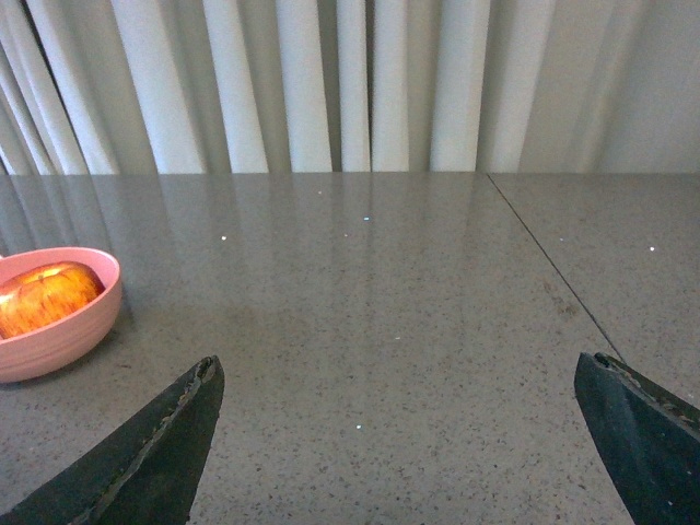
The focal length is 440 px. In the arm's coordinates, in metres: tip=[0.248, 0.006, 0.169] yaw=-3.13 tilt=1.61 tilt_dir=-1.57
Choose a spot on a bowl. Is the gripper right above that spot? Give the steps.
Bowl: at (61, 329)
Spot straight below the gripper: below the image
Error right in the image ≈ -0.204 m
Error up in the image ≈ 0.158 m
Image right, in the arm's axes = (cos(yaw), sin(yaw)) = (cos(-3.13), sin(-3.13)) = (-1.000, -0.012)
Image up, in the arm's axes = (-sin(yaw), cos(yaw)) = (0.012, -1.000)
Move = error right × image right + error up × image up = -0.204 × (-1.000, -0.012) + 0.158 × (0.012, -1.000) = (0.206, -0.156) m
Target = tip + move = (0.248, 0.006) + (0.206, -0.156) = (0.454, -0.150) m
Length of the move = √(0.206² + (-0.156)²) = 0.258 m
Lined up (within 0.02 m)? 0.258 ≥ 0.02, so no
